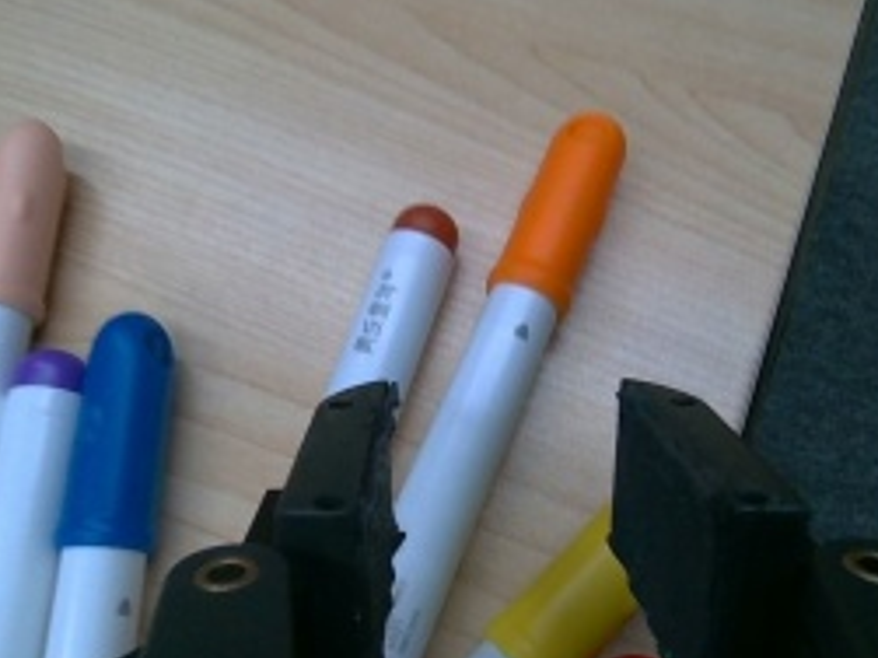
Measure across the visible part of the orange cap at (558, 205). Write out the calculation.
Actual size ~ 1.6 cm
Opposite edges: (529, 192), (600, 223)
Apparent size = sqrt((600 - 529)**2 + (223 - 192)**2) = 77 px
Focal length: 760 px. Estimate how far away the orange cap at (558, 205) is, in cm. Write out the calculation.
Distance from the camera = focal length * actual size / apparent size = 760 * 1.6 / 77 = 15.8 cm
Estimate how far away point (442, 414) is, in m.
0.147
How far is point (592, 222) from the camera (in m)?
0.159
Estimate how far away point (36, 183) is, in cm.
16.5
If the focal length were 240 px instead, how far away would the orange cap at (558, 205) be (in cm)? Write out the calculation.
Distance from the camera = focal length * actual size / apparent size = 240 * 1.6 / 77 = 5.0 cm
